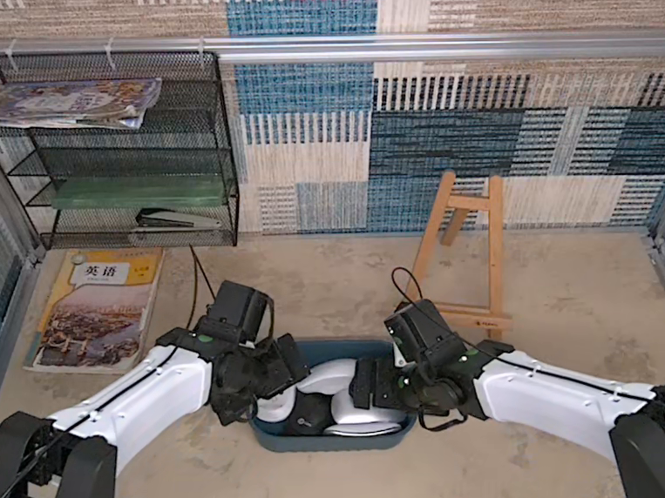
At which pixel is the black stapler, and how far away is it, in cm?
(150, 216), 112.0 cm
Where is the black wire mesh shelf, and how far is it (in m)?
(149, 183), 1.132 m
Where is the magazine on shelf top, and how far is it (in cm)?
(45, 104), 88.4 cm
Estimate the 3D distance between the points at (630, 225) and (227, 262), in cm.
76.2
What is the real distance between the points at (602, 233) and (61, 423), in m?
1.060
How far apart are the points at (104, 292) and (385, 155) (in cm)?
54.1
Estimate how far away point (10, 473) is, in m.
0.487
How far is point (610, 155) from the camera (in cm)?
114.3
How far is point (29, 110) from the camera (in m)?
0.848
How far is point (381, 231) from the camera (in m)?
1.256
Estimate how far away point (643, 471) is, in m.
0.499
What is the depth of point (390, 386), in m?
0.860
